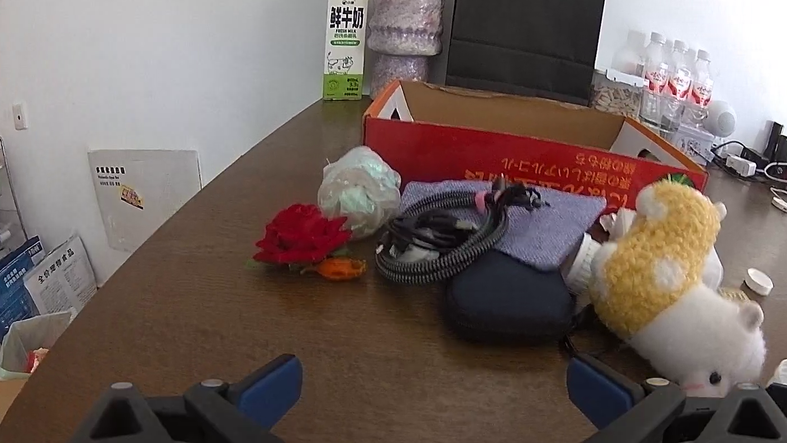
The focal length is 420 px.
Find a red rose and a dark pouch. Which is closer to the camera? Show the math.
Red rose: at (300, 235), depth ≈ 24.5 cm
Dark pouch: at (502, 300), depth ≈ 21.6 cm
Depths: 21.6 < 24.5
Closer: dark pouch
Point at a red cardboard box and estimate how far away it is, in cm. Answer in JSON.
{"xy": [431, 132], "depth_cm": 33.0}
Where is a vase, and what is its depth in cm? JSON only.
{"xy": [409, 3], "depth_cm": 59.9}
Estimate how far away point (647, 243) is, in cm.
20.8
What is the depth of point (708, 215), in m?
0.209
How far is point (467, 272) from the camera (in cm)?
23.4
